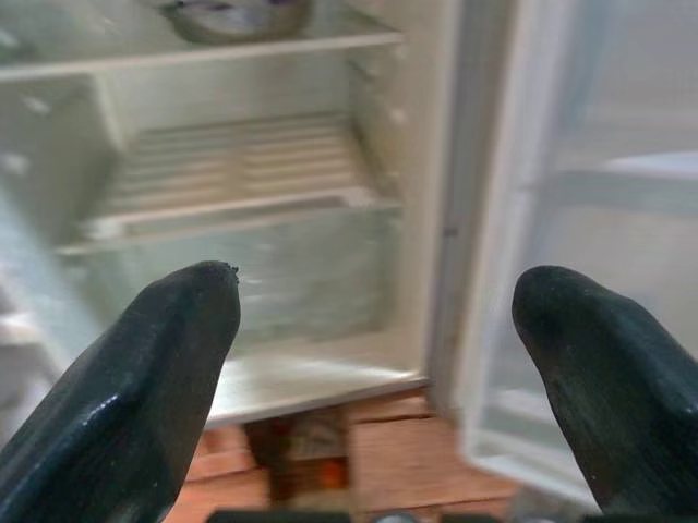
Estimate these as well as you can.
Camera-to-surface at (343, 155) range in centimeters? Answer in a sentence.
The camera is separated from the surface at (343, 155) by 58 centimetres.

Estimate how far the surface at (372, 454) lies from the surface at (26, 122) in the physical scene. (in centimeters) Answer in a sentence.
In the real scene, the surface at (26, 122) and the surface at (372, 454) are separated by 55 centimetres, point to point.

What's the distance from my viewpoint to the surface at (26, 122) in centimeters? Answer in a sentence.
In camera coordinates, the surface at (26, 122) has a depth of 44 centimetres.

How much distance lies between the surface at (77, 288) and the surface at (637, 330), point to point in centimeters? Answer in a sentence.
As the crow flies, the surface at (77, 288) to the surface at (637, 330) is 56 centimetres.

For my depth test, please say which of the surface at (637, 330) and the surface at (77, 288) is the farther object. Answer in a sentence.
As for the surface at (637, 330) and the surface at (77, 288), the farther away is the surface at (77, 288).

